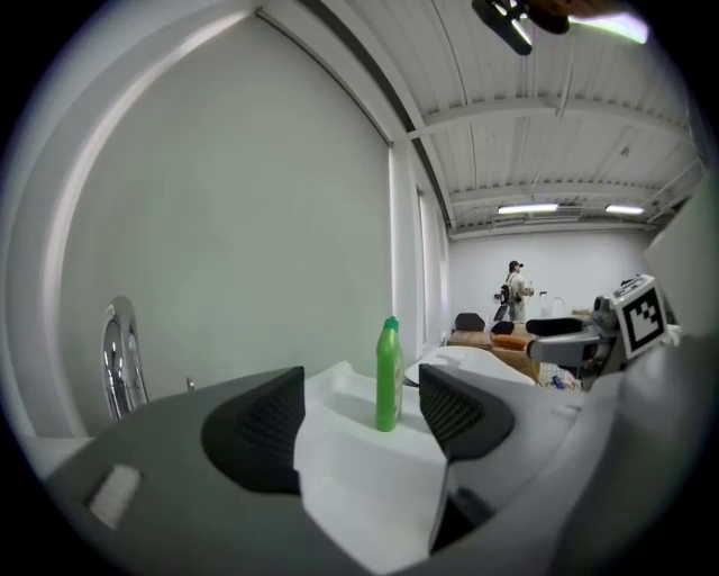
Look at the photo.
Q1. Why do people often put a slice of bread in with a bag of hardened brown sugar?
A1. The sugar absorbs moisture from the bread, which softens it again.

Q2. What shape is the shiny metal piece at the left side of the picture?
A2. A curved arch

Q3. Pick the farther one: pixel 273,353 or pixel 456,275.
A3. pixel 456,275

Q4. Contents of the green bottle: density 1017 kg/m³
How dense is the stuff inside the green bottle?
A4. The contents of the green bottle have a density of 1017 kg/m³.

Q5. Work out how far the green bottle seen at 388,375 is from the camera's viewpoint. In inches, please. Roughly is fine. Leave out the unit.
A5. 11

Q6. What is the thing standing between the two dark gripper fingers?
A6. A green bottle

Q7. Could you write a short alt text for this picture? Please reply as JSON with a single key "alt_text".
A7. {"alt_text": "Fisheye view past two dark gripper fingers toward a green bottle on a white surface, with a person standing in the background of a bright room."}

Q8. Measure how far pixel 456,275 and the green bottle seen at 388,375 are from each other. In inches, please. Roughly is fine. Leave out the unit.
A8. 145

